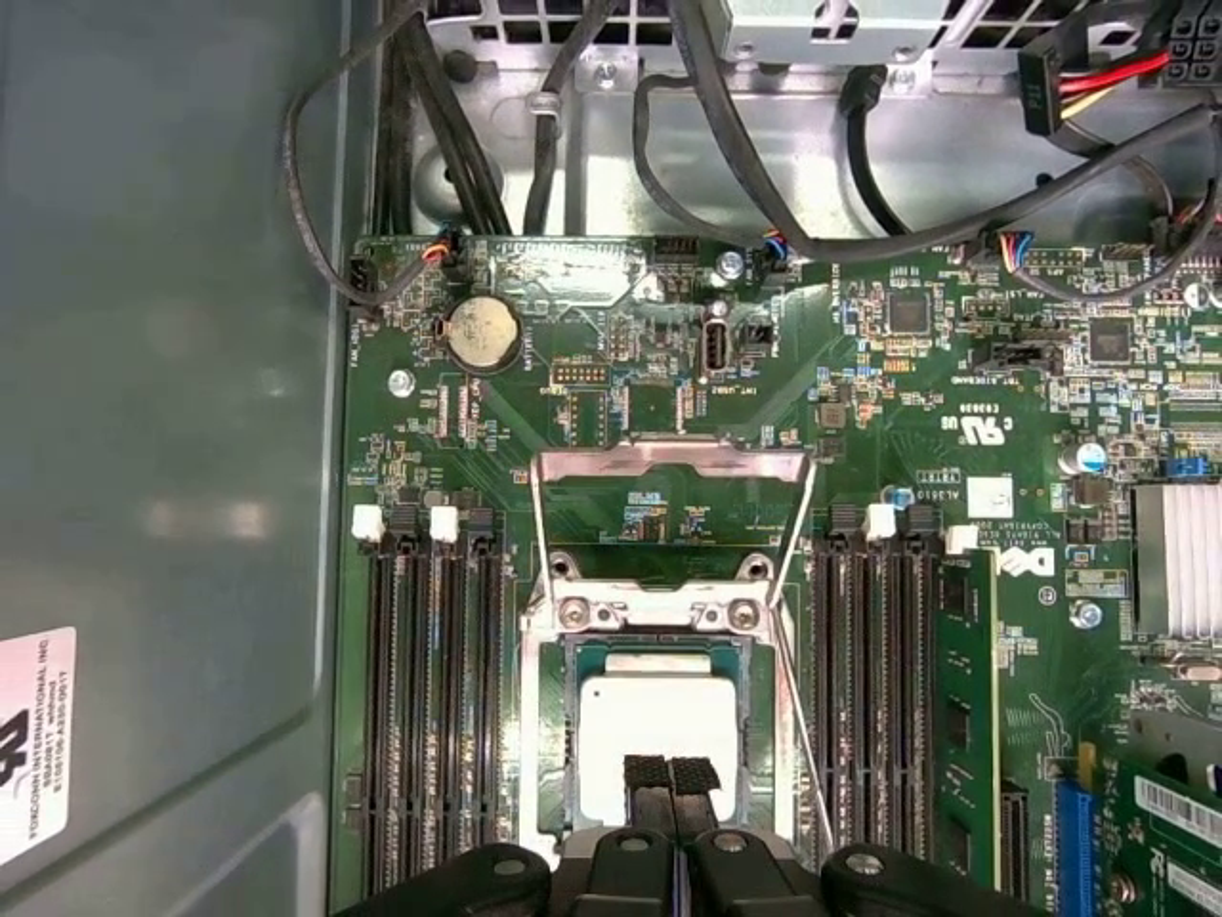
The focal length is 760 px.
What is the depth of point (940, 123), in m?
0.24
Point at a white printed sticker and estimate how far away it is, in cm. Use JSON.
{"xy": [29, 734], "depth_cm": 10.4}
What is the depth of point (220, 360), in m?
0.15
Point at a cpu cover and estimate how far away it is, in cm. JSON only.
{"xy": [669, 457], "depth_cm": 20.9}
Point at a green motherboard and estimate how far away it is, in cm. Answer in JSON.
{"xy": [898, 383], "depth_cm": 21.7}
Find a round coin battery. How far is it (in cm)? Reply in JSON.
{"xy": [482, 331], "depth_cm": 21.3}
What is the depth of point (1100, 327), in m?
0.22
